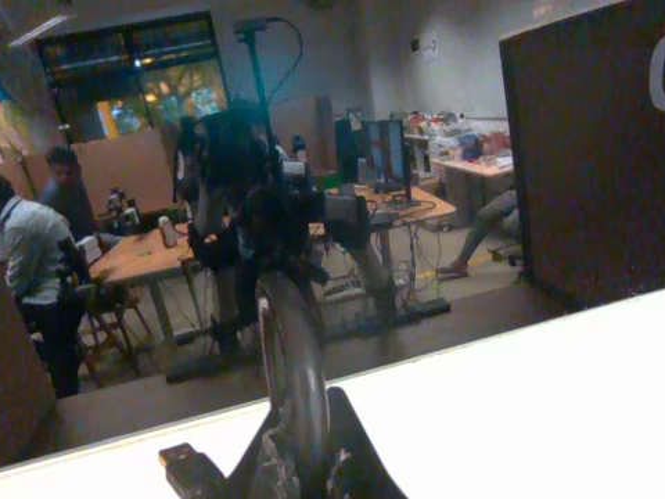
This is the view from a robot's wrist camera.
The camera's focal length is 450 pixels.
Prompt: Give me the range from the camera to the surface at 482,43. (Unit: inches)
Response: About 170.7 inches.

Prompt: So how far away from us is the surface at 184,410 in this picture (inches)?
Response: 47.4 inches, roughly.

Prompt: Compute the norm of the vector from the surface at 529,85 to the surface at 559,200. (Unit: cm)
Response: I'd say 34.2 centimeters.

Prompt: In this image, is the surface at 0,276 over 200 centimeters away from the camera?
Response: No.

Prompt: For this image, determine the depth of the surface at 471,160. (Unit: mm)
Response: The surface at 471,160 sits about 4429 millimeters away.

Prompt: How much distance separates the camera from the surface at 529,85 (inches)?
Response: About 51.3 inches from the camera.

